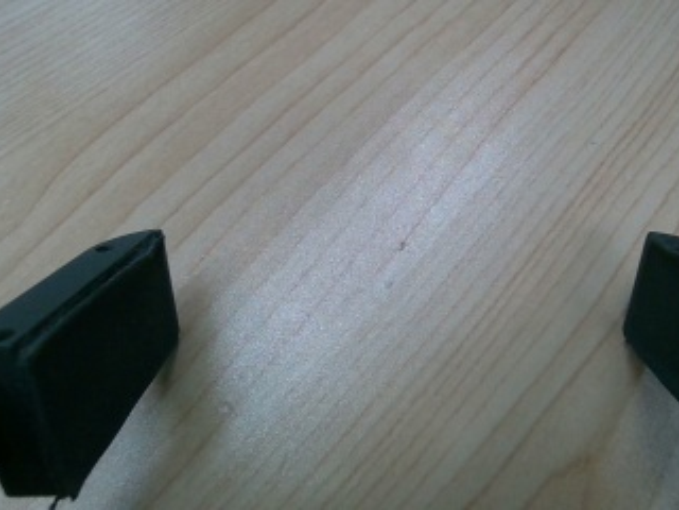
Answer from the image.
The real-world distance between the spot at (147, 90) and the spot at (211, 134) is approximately 2.3 cm.
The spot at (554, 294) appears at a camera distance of 9.9 cm.
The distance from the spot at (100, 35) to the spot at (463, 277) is 12.0 cm.
